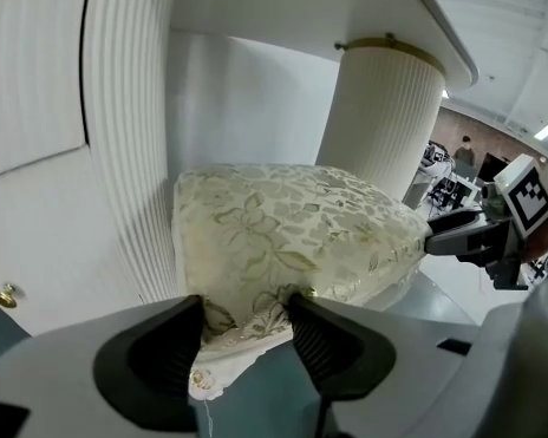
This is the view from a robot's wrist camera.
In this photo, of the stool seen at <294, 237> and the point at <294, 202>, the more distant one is the point at <294, 202>.
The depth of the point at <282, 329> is 3.9 inches.
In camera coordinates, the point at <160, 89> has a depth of 6.4 inches.
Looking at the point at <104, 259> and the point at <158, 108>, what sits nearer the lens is the point at <104, 259>.
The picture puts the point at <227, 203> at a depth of 5.1 inches.
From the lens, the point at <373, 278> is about 5.0 inches away.
